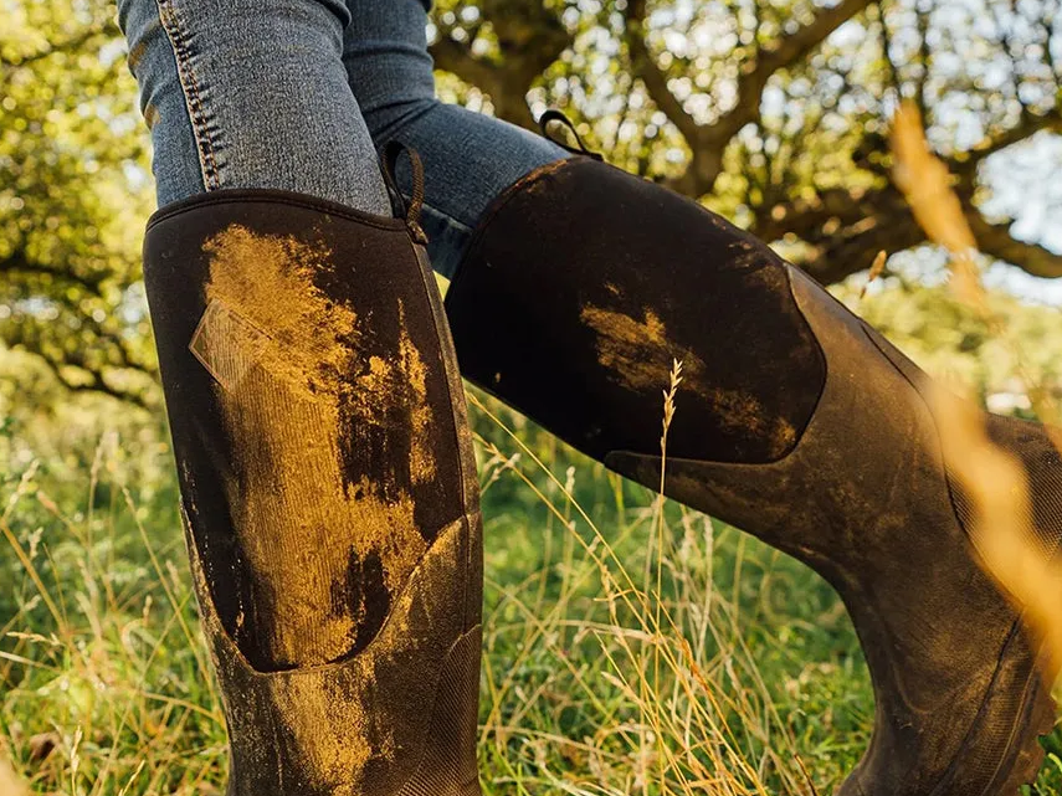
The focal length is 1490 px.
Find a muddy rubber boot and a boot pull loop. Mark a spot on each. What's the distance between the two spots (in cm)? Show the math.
Muddy rubber boot: at (312, 642), depth ≈ 69.5 cm
Boot pull loop: at (396, 193), depth ≈ 75.5 cm
Gap across the image ≈ 22.1 cm
Depth gap = 75.5 − 69.5 = 6.0 cm
Distance = √(gap across the image² + depth gap²) = √(22.1² + 6.0²) = 22.9 cm
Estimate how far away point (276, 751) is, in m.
0.705
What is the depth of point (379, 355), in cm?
70.7
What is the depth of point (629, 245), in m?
0.777
